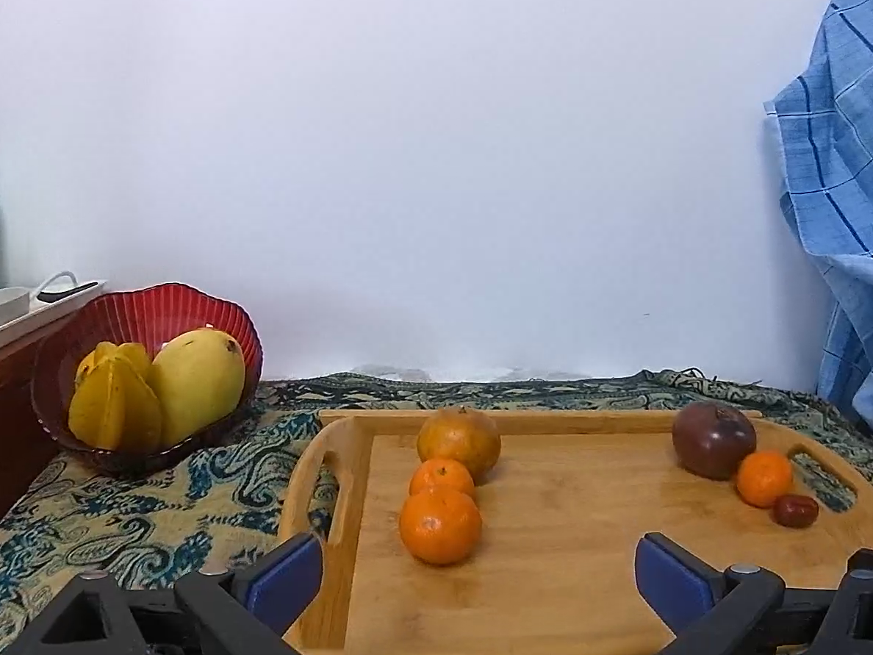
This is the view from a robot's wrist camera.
Depth check: which is nearer the camera, the big orange at (439, 525) or the small orange at (442, 478)?
[A] the small orange
[B] the big orange
B
How far from the camera would you say the wooden tray at (559, 605) is?
[A] 0.44 metres
[B] 0.25 metres
B
Hey, which is nearer the camera, the mango at (197, 386) or the red bowl at (118, 311)?
[A] the red bowl
[B] the mango
B
open gripper how much for the big orange at (439, 525)?
[A] 0.03 metres
[B] 0.04 metres
B
Which is farther out, the small red date at (794, 511) or the dark purple fruit at (713, 439)?
[A] the dark purple fruit
[B] the small red date
A
What's the straight distance from the big orange at (439, 525) over to the small red date at (794, 511)?
[A] 0.22 metres
[B] 0.13 metres
[C] 0.38 metres
[D] 0.65 metres
A
